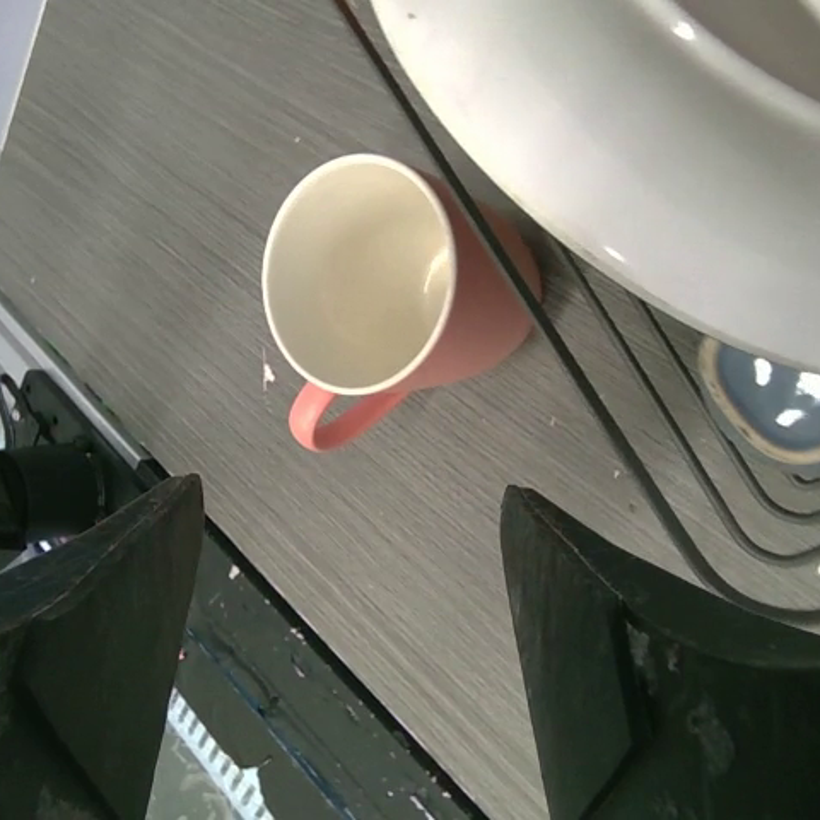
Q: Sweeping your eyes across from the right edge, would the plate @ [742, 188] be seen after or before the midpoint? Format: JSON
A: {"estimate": "before"}
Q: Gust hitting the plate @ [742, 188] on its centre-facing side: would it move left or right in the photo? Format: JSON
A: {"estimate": "right"}
